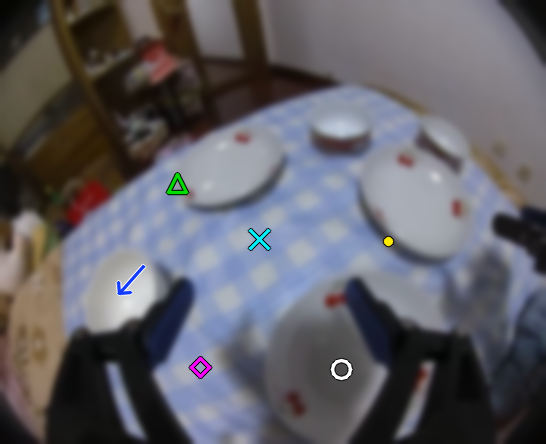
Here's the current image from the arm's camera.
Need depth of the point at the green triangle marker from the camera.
Around 31.7 centimeters.
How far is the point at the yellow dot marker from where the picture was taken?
Around 22.8 centimeters.
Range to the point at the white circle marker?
Around 16.6 centimeters.
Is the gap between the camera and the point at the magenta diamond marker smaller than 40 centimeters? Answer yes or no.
Yes.
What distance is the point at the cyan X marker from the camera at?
Around 25.7 centimeters.
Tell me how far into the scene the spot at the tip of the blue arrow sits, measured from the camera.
Around 22.6 centimeters.
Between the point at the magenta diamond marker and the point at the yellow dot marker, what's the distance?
Around 26.5 centimeters.
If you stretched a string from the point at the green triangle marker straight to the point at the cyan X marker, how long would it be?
Around 17.3 centimeters.
